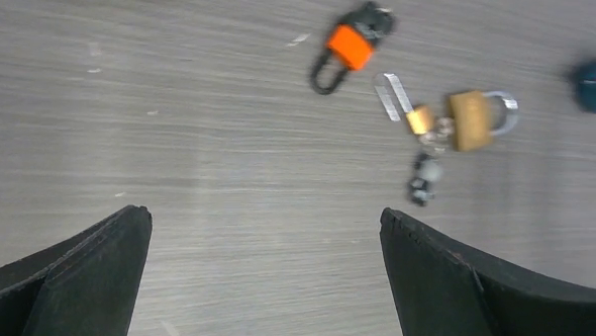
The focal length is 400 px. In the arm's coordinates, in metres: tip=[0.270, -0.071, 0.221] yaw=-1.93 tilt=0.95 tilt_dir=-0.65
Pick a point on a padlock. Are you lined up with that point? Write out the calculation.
Padlock: pixel (359, 32)
Where the gripper would land if lowered vertically: (175, 189)
Gap right in the image ≈ 0.175 m
Gap up in the image ≈ 0.153 m
Image right, in the arm's axes = (cos(yaw), sin(yaw)) = (cos(-1.93), sin(-1.93)) = (-0.352, -0.936)
Image up, in the arm's axes = (-sin(yaw), cos(yaw)) = (0.936, -0.352)
Move = gap right * image right + gap up * image up = 0.175 * (-0.352, -0.936) + 0.153 * (0.936, -0.352) = (0.082, -0.218) m
New position = tip + move = (0.270, -0.071) + (0.082, -0.218) = (0.352, -0.289) m
Distance to move = sqrt(0.082^2 + (-0.218)^2) = 0.233 m
Lined up (within 0.02 m)? 0.233 >= 0.02, so no
